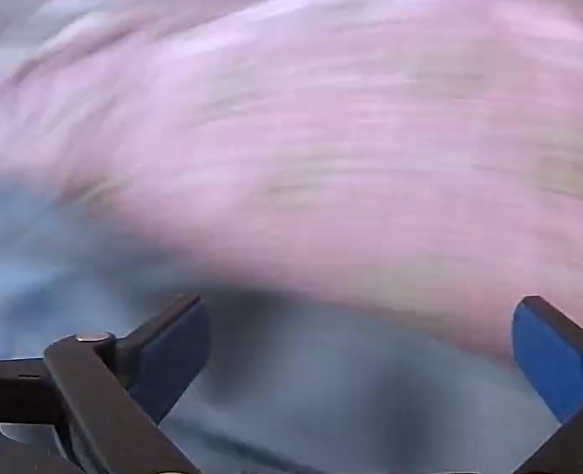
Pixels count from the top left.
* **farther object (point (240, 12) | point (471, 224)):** point (240, 12)
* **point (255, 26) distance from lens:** 46.0 cm
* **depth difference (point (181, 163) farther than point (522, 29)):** 6.0 cm
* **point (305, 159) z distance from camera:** 40.0 cm
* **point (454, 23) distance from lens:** 40.2 cm
